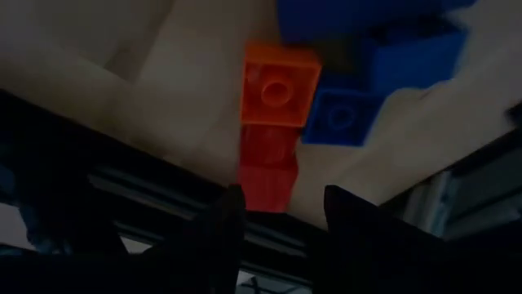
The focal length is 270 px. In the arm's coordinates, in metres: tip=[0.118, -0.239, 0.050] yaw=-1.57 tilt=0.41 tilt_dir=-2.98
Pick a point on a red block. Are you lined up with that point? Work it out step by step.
Red block: at (269, 171)
Spot straight below the gripper: (278, 143)
Gap right in the image ≈ -0.005 m
Gap up in the image ≈ -0.015 m
Image right, in the arm's axes = (cos(yaw), sin(yaw)) = (cos(-1.57), sin(-1.57)) = (0.001, -1.000)
Image up, in the arm's axes = (-sin(yaw), cos(yaw)) = (1.000, 0.001)
Move = gap right · image right + gap up · image up = -0.005 · (0.001, -1.000) + (-0.015) · (1.000, 0.001) = (-0.015, 0.005) m
Goal = tip + move = (0.118, -0.239) + (-0.015, 0.005) = (0.103, -0.234) m
Length of the move = √((-0.015)² + 0.005²) = 0.016 m
Lined up (within 0.02 m)? 0.016 < 0.02, so yes
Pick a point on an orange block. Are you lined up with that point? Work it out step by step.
Orange block: at (281, 69)
Spot straight below the gripper: (278, 143)
Gap right in the image ≈ 0.000 m
Gap up in the image ≈ 0.038 m
Image right, in the arm's axes = (cos(yaw), sin(yaw)) = (cos(-1.57), sin(-1.57)) = (0.001, -1.000)
Image up, in the arm's axes = (-sin(yaw), cos(yaw)) = (1.000, 0.001)
Move = gap right · image right + gap up · image up = 0.000 · (0.001, -1.000) + 0.038 · (1.000, 0.001) = (0.038, 0.000) m
Goal = tip + move = (0.118, -0.239) + (0.038, 0.000) = (0.156, -0.239) m
Length of the move = √(0.038² + 0.000²) = 0.038 m
Lined up (within 0.02 m)? 0.038 ≥ 0.02, so no
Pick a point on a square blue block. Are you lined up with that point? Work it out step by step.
Square blue block: at (409, 51)
Spot straight below the gripper: (278, 143)
Gap right in the image ≈ 0.046 m
Gap up in the image ≈ 0.048 m
Image right, in the arm's axes = (cos(yaw), sin(yaw)) = (cos(-1.57), sin(-1.57)) = (0.001, -1.000)
Image up, in the arm's axes = (-sin(yaw), cos(yaw)) = (1.000, 0.001)
Move = gap right · image right + gap up · image up = 0.046 · (0.001, -1.000) + 0.048 · (1.000, 0.001) = (0.048, -0.046) m
Goal = tip + move = (0.118, -0.239) + (0.048, -0.046) = (0.166, -0.285) m
Length of the move = √(0.048² + (-0.046)²) = 0.066 m
Lined up (within 0.02 m)? 0.066 ≥ 0.02, so no
